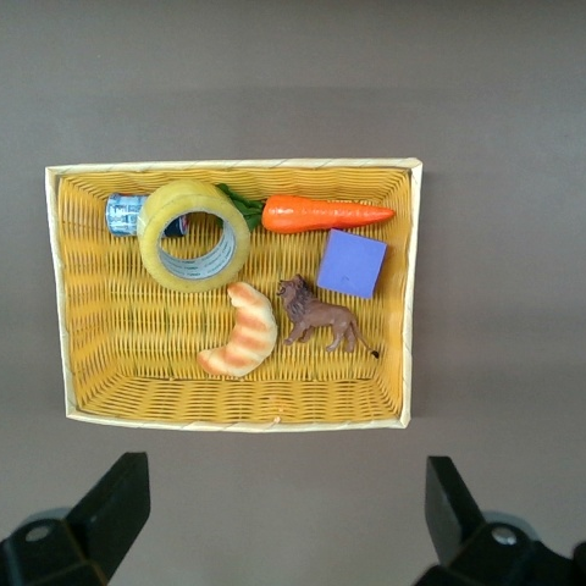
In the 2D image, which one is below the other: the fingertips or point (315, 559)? point (315, 559)
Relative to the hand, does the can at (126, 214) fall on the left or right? left
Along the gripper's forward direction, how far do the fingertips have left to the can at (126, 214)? 35.4 centimeters
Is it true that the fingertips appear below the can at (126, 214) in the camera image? yes
